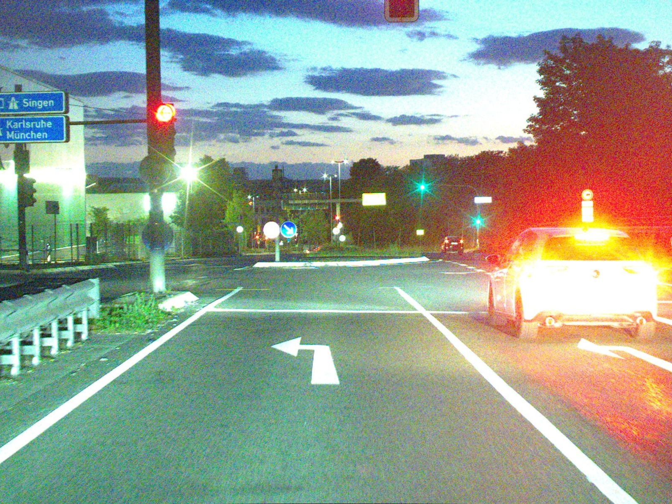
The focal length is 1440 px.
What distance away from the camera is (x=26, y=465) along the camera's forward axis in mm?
8948

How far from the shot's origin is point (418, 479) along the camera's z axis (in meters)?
8.51

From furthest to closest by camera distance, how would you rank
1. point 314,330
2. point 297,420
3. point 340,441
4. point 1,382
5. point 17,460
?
point 314,330, point 1,382, point 297,420, point 340,441, point 17,460

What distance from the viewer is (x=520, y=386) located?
13.4 metres

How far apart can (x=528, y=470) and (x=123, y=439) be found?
289cm

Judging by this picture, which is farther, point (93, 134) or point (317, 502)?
point (93, 134)

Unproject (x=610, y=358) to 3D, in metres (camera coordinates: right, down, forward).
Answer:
(3.04, 1.17, 15.94)

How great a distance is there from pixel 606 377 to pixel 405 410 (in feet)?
11.0

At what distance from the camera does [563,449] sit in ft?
31.5

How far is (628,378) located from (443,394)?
2.35m

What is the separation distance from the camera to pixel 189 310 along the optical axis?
918 inches

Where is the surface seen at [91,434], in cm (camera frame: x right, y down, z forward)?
(-172, 128, 1015)

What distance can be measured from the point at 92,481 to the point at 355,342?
9666mm

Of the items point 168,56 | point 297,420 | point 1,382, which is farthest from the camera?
point 168,56

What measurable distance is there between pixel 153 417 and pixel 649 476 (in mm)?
4110

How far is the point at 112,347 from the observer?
16.7 meters

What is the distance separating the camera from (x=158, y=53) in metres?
27.0

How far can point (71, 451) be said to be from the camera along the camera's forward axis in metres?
9.36

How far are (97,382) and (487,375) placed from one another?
3819 mm

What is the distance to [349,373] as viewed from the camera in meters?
14.3

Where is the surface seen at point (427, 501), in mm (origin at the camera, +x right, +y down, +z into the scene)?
(499, 1355, 7868)

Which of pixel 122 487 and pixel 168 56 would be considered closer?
pixel 122 487

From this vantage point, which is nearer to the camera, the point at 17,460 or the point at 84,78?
the point at 17,460
